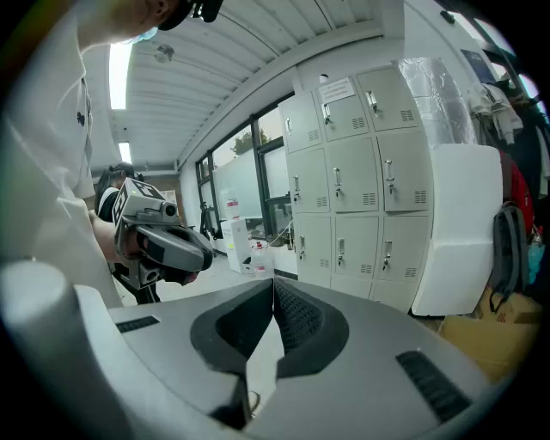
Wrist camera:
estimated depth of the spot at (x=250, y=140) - 2.14 m
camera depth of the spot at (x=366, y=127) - 0.56 m
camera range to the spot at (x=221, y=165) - 2.83 m
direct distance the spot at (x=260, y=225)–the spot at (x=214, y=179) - 1.86 m
